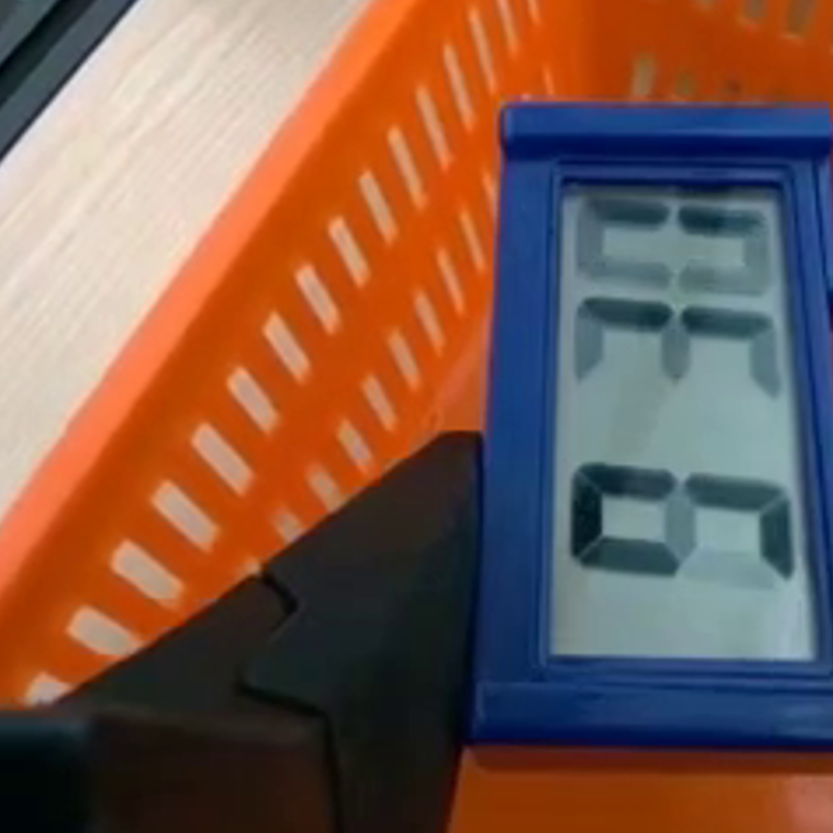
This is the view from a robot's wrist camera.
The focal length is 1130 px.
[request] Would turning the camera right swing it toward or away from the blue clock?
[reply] Toward.
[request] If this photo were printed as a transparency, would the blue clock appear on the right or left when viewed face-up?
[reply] Right.
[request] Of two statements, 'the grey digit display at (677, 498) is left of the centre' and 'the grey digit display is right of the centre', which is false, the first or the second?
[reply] The first.
